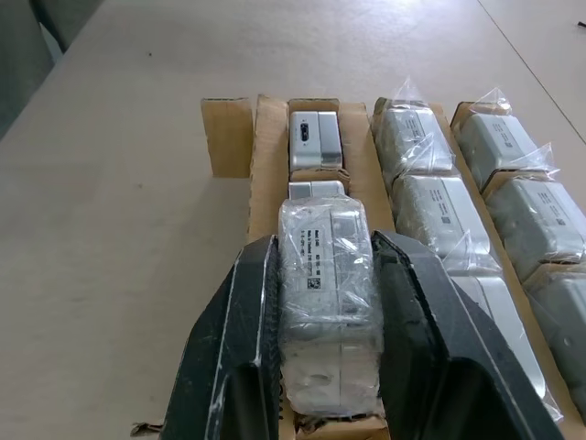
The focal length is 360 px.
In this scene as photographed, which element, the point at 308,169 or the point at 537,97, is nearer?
the point at 308,169

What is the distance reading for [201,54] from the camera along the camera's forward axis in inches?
10.71

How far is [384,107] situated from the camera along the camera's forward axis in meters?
0.168

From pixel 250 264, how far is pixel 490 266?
8.4 cm

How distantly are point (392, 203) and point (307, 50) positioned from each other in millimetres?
186

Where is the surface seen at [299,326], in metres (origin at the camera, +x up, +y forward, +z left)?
(-0.022, 0.074, -0.002)

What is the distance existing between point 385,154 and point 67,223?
0.153m

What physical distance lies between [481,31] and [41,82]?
1.149 ft

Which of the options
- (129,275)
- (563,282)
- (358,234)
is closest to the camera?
(358,234)

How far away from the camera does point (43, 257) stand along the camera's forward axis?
161mm

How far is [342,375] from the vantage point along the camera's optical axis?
7.8 centimetres

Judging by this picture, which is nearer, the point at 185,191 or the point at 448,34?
the point at 185,191

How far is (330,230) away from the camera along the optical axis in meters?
0.086

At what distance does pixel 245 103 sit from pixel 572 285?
0.148m

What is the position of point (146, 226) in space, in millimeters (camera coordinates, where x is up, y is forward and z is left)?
(-4, 173, 68)

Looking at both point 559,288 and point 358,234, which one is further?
point 559,288

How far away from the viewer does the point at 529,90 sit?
0.849ft

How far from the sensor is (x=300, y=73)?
262 mm

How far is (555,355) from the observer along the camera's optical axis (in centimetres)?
11.6

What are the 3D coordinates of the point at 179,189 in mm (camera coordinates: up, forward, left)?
(16, 189, 56)

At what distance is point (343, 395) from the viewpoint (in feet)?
0.271

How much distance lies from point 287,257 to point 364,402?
0.128 ft

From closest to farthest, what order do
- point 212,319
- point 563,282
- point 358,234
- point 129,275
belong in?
point 212,319
point 358,234
point 563,282
point 129,275
